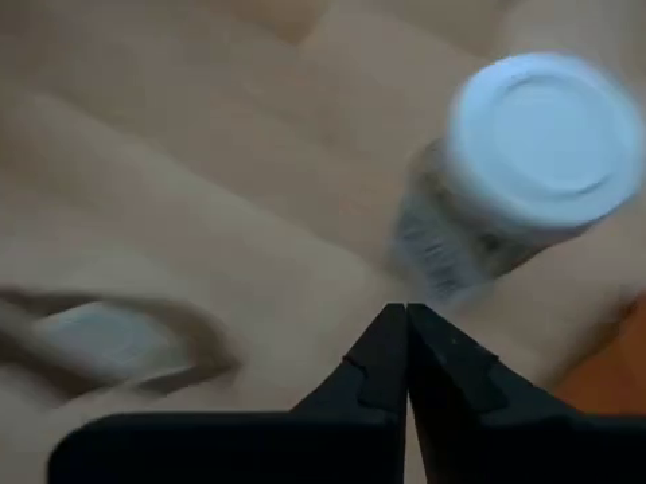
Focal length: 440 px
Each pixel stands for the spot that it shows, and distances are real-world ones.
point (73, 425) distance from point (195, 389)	50 mm
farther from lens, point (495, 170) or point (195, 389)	Point (195, 389)
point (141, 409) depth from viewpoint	186 mm
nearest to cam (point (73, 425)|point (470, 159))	Point (470, 159)
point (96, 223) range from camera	210 mm
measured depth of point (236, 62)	233 mm
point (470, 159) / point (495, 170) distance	7 mm
